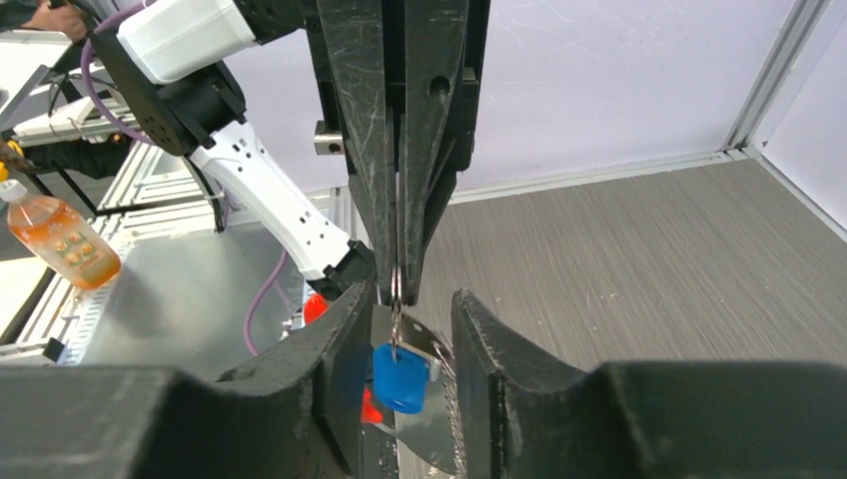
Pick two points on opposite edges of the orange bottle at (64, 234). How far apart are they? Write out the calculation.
True span ≈ 8.0 cm
Endpoints: (43, 258), (81, 217)
Apparent span = √((81 - 43)² + (258 - 217)²) = 56 px
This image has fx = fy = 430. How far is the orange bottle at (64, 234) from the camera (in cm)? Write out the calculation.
Depth = focal length · true span / apparent span = 430 · 8.0 / 56 = 61.4 cm
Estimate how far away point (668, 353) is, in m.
0.557
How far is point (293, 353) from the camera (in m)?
0.088
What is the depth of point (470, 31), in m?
0.179
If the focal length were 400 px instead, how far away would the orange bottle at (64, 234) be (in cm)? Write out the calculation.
Depth = focal length · true span / apparent span = 400 · 8.0 / 56 = 57.1 cm
